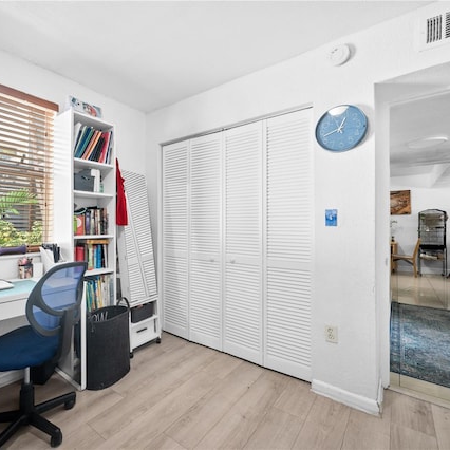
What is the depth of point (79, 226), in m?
2.366
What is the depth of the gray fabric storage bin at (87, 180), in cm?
238.4
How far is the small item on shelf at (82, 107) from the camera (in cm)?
238.8
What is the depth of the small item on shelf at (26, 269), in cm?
217.8
